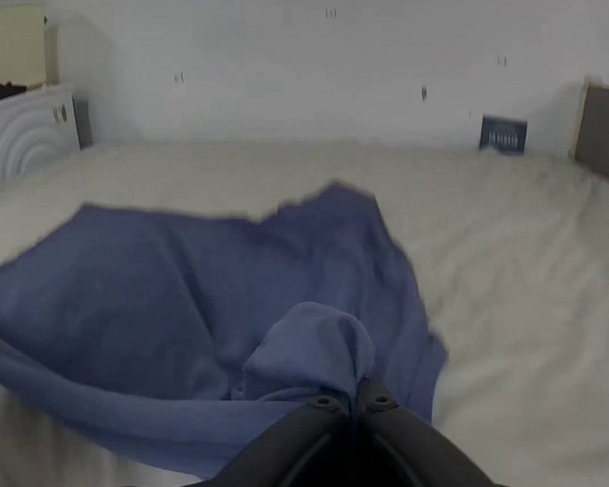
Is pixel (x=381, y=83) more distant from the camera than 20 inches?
Yes
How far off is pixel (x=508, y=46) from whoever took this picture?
33.3 inches
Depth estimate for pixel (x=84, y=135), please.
57.5 inches
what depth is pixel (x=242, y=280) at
13.8 inches
